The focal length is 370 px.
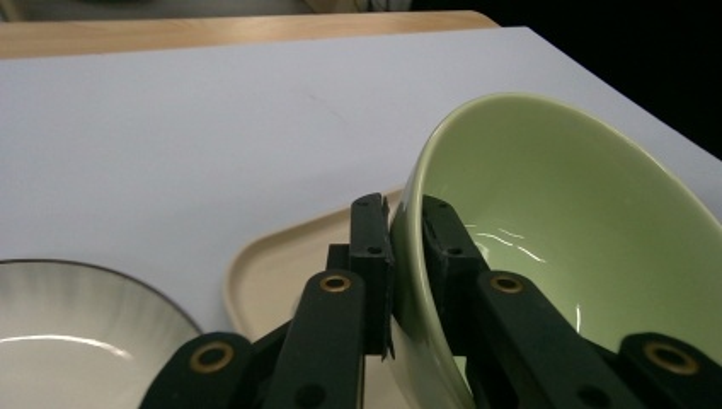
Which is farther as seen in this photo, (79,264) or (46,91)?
(46,91)

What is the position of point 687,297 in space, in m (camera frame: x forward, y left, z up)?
(0.106, -0.094, -0.027)

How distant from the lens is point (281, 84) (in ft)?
1.12

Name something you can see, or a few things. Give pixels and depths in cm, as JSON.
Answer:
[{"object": "bowl", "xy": [562, 230], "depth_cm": 13.4}]

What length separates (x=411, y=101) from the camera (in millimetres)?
374

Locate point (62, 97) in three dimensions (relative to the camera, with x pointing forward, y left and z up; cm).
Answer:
(26.5, 21.7, 7.7)

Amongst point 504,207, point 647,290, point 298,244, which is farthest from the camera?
point 298,244

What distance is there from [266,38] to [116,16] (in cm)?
136.7

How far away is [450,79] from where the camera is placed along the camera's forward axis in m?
0.42

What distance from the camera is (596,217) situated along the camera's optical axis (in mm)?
124

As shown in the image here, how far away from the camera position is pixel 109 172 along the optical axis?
0.770 feet

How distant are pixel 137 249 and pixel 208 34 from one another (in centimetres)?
28.0

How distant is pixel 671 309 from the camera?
11.0cm

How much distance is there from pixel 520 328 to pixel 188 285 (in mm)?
188

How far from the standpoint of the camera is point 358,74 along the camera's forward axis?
383 mm

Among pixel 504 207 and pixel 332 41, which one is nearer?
pixel 504 207

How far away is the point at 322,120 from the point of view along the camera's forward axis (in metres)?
0.32

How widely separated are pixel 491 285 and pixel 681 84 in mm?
1024
